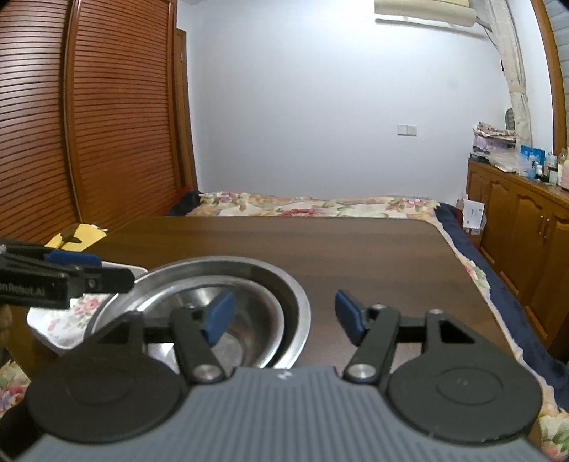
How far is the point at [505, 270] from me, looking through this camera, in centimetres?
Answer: 123.7 centimetres
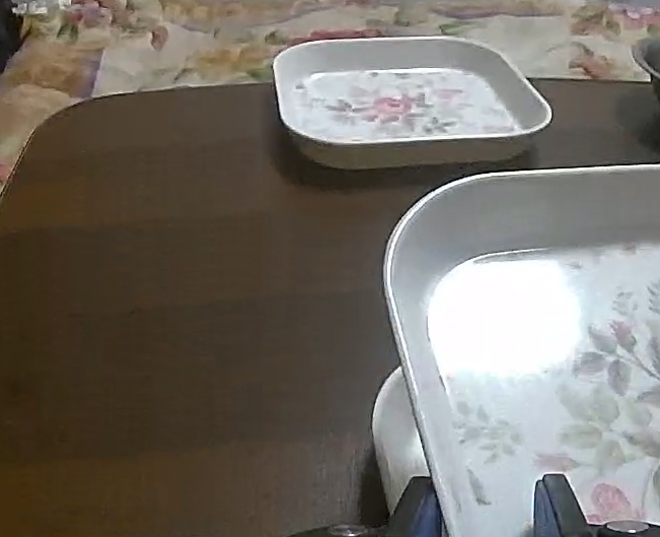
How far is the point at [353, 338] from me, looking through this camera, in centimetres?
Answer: 28.4 centimetres
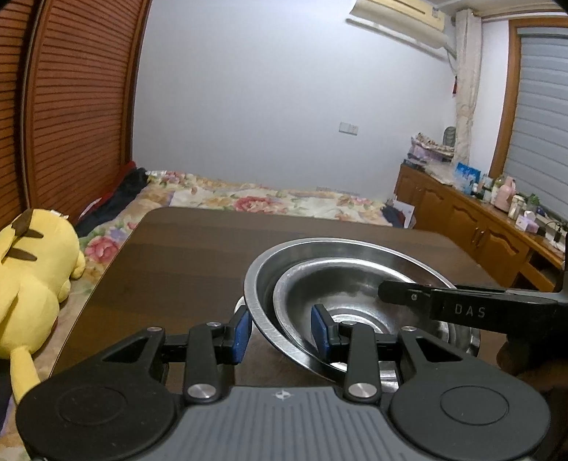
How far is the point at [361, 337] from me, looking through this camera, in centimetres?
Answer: 8.8 centimetres
